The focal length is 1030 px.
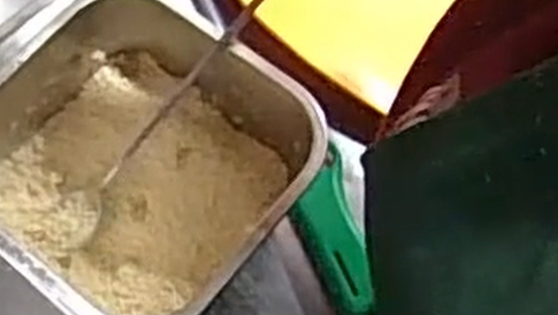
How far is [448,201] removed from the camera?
0.313m

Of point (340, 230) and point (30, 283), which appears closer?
point (30, 283)

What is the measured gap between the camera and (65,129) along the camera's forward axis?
55.5 centimetres

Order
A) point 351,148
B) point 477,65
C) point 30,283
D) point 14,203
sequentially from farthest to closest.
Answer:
point 351,148, point 14,203, point 30,283, point 477,65

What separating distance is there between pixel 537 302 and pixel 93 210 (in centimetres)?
29.7

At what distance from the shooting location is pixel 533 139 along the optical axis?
292mm

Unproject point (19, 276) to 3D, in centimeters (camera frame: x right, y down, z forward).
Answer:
(-11.2, 5.1, 43.9)

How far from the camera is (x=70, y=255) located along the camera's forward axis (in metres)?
0.541

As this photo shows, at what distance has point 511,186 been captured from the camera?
298 millimetres

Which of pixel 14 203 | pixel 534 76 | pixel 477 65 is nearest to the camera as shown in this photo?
pixel 534 76

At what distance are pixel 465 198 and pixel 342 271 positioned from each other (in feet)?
0.863

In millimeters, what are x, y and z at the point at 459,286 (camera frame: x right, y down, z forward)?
(53, 38, 312)

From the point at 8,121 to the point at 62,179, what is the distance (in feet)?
0.158

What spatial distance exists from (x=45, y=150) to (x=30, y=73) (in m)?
0.053

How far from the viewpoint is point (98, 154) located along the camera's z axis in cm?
55.8

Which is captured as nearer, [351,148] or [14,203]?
[14,203]

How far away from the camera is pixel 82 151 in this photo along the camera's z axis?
21.88 inches

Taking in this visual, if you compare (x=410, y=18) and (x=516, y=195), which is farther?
(x=410, y=18)

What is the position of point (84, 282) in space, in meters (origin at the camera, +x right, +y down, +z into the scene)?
(-0.103, 0.066, 0.540)

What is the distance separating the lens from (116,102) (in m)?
0.564

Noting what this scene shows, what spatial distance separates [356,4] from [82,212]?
0.221 meters

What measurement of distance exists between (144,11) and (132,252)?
5.04 inches

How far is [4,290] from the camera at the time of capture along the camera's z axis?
0.435 m
